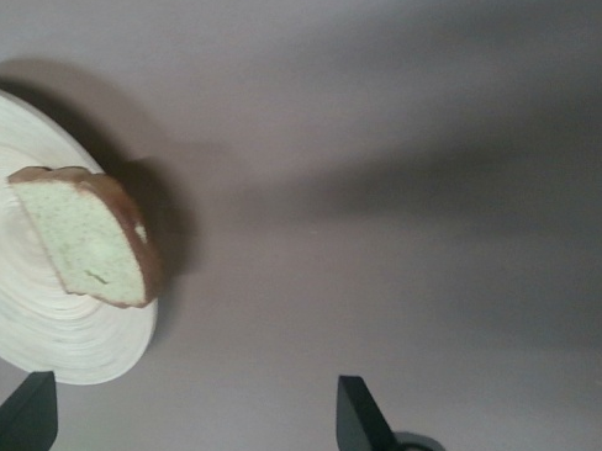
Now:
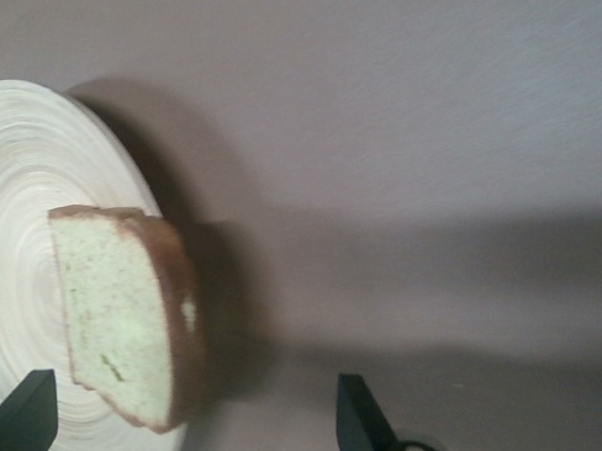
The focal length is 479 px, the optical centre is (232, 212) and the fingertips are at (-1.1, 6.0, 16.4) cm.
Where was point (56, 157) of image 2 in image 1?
out of view
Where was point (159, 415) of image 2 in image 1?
[139, 297]
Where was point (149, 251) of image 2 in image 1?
[104, 201]
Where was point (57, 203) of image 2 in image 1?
[9, 168]
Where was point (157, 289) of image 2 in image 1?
[117, 223]
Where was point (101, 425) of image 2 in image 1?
[97, 315]
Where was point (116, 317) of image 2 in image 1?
[90, 244]
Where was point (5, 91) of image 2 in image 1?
out of view
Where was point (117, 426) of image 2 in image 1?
[109, 312]
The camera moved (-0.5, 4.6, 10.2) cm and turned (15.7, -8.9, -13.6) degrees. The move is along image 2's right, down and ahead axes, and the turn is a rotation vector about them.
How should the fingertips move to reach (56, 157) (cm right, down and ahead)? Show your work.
In image 1: out of view, so can't triangulate
Depth by eye ≈ 31.3 cm
Right of the camera = (x − centre x) × depth ÷ focal length = (56 − 232) × 31.3 ÷ 479 = -11.5 cm
Down from the camera = (y − centre y) × depth ÷ focal length = (157 − 212) × 31.3 ÷ 479 = -3.6 cm
Offset = (right, down, depth) − fingertips = (-11.5, -3.6, 31.3) − (-1.1, 6.0, 16.4) = (-10.4, -9.6, 14.9) cm
Between the fingers? no
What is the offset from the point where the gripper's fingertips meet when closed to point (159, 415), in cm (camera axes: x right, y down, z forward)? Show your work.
In image 1: (139, 297)
Lens distortion: small
With the camera's turn undone = (139, 297) rotated by (-15.7, 8.9, 13.6) degrees = (175, 421)
Shift in x = 175 − 159 = 16 px
Pixels from centre = 175 − 232 = -57 px
Depth = (focal length × move right − pixels from centre × move ahead) ÷ shift = (479 × (-0.5) − (-57) × 10.2) ÷ 16 = (-239.5 − (-581.4)) ÷ 16 = 341.9 ÷ 16 = 21.4 cm
Right of the camera = (x − centre x) × depth ÷ focal length = (159 − 232) × 21.4 ÷ 479 = -3.3 cm
Down from the camera = (y − centre y) × depth ÷ focal length = (415 − 212) × 21.4 ÷ 479 = 9.1 cm
Offset = (right, down, depth) − fingertips = (-3.3, 9.1, 21.4) − (-1.1, 6.0, 16.4) = (-2.2, 3.1, 5.0) cm
Between the fingers? no
